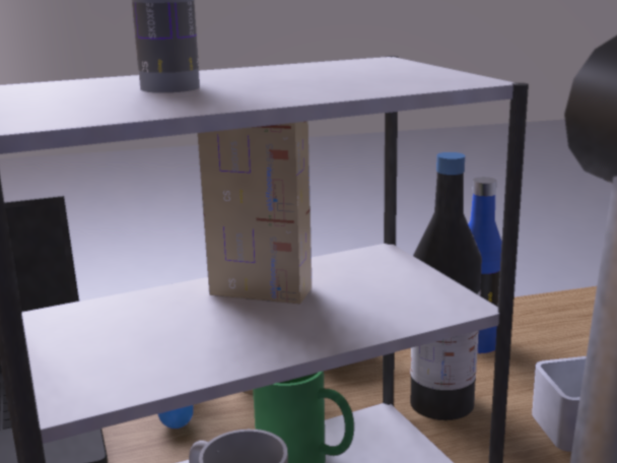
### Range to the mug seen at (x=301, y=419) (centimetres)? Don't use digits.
seventy-seven centimetres

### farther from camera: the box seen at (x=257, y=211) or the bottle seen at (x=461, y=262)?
the bottle

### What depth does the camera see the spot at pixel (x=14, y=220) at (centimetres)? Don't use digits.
one hundred six centimetres

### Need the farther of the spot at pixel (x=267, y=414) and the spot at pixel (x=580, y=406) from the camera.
the spot at pixel (x=267, y=414)

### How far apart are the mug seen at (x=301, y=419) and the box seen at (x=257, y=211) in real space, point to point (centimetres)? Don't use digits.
twenty-two centimetres

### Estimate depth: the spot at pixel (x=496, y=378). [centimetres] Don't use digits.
seventy centimetres

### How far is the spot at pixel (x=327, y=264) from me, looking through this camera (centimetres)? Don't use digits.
eighty centimetres

